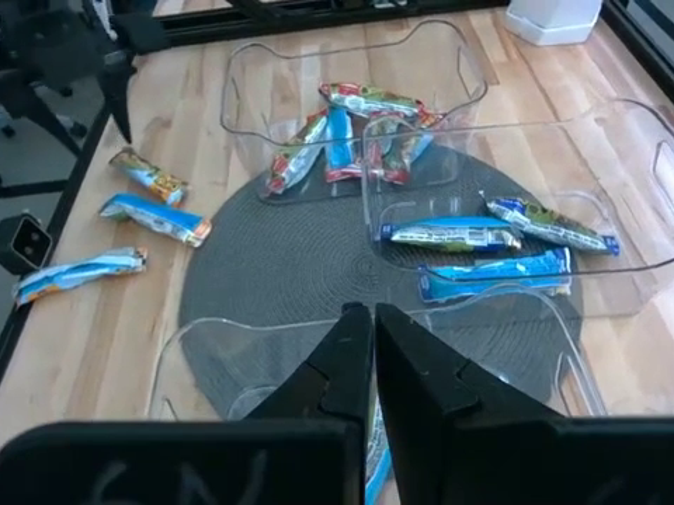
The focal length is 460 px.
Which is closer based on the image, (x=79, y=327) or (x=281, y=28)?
(x=79, y=327)

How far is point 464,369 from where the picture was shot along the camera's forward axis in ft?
0.236

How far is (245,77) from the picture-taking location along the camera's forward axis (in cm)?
66.7

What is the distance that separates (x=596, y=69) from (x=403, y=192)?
33.9 centimetres

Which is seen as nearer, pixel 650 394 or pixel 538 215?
pixel 650 394

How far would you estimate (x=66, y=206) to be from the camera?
0.540 metres

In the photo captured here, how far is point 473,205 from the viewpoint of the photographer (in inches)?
18.65

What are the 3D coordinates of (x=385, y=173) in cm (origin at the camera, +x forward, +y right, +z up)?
(50.0, 5.3, 8.7)

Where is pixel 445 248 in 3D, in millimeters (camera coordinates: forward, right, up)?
(431, 102, 4)

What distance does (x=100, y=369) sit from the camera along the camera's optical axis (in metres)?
0.409

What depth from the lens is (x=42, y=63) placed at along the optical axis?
1.162 ft

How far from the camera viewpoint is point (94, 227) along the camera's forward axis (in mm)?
514

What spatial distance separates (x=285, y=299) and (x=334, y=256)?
6.6cm

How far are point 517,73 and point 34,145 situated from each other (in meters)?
2.100

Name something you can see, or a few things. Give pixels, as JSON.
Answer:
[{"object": "clear trays", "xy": [565, 155]}]

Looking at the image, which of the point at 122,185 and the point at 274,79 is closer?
the point at 122,185

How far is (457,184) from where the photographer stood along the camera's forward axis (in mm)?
496

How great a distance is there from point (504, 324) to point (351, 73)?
0.425 metres
